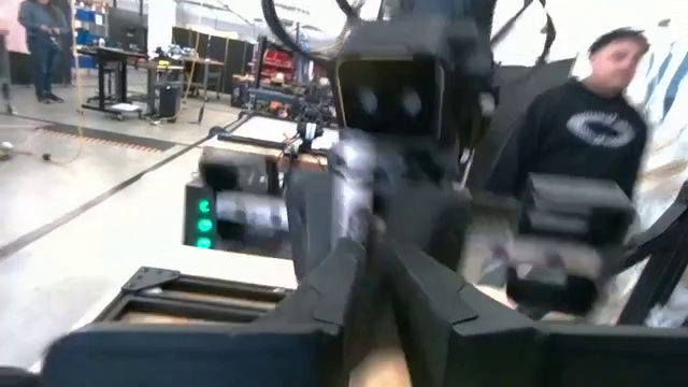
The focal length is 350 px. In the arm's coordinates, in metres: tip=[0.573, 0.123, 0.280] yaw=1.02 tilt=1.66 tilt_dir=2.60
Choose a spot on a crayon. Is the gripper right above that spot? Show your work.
Crayon: at (349, 204)
Where the gripper would land: (370, 294)
Offset right in the image ≈ -0.010 m
Offset up in the image ≈ 0.027 m
Image right, in the arm's axes = (cos(yaw), sin(yaw)) = (cos(1.02), sin(1.02)) = (0.523, 0.852)
Image up, in the arm's axes = (-sin(yaw), cos(yaw)) = (-0.852, 0.523)
Move = offset right × image right + offset up × image up = -0.010 × (0.523, 0.852) + 0.027 × (-0.852, 0.523) = (-0.028, 0.006) m
New position = tip + move = (0.573, 0.123) + (-0.028, 0.006) = (0.545, 0.129) m
Length of the move = √((-0.028)² + 0.006²) = 0.029 m
Lined up (within 0.02 m)? 0.029 ≥ 0.02, so no
